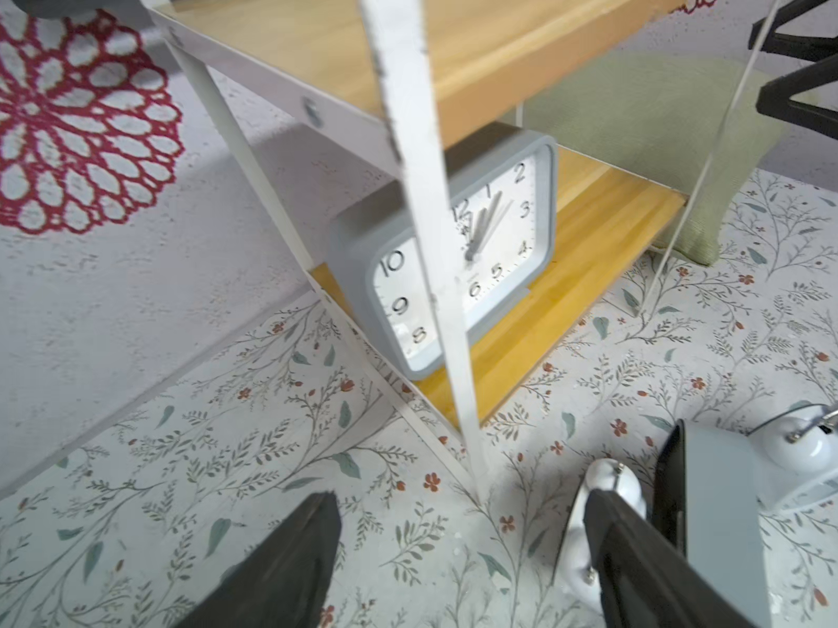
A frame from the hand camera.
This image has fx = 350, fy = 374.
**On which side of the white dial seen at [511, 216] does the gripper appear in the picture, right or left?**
Left

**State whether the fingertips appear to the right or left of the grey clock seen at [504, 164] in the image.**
Left

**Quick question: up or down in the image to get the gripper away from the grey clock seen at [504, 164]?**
Down

